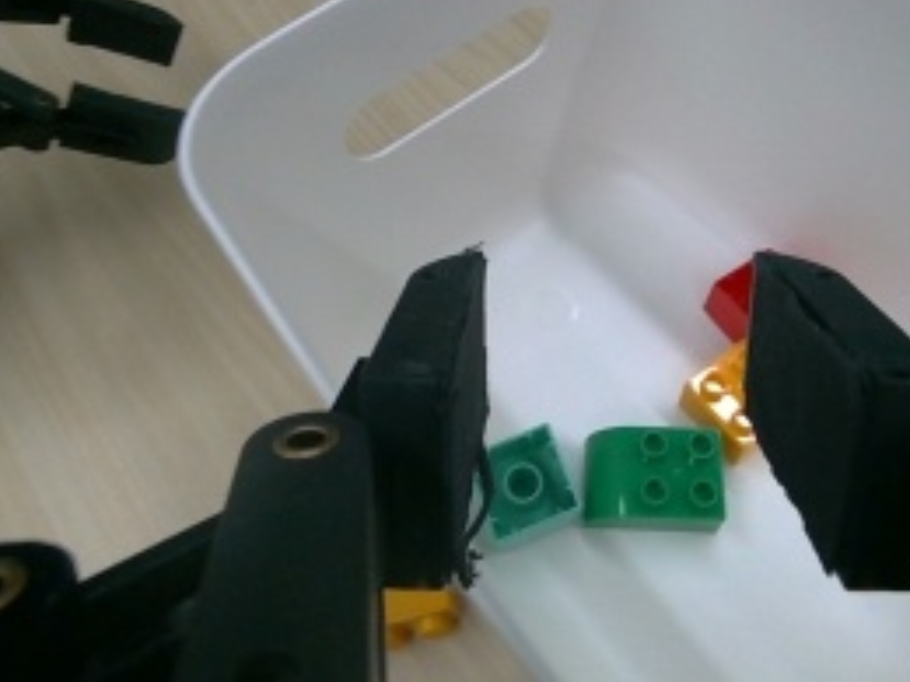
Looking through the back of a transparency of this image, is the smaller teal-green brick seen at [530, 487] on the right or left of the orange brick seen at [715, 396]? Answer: right
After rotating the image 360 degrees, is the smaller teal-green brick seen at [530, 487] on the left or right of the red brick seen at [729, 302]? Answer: left
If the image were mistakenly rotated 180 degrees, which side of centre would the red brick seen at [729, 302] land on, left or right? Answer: left
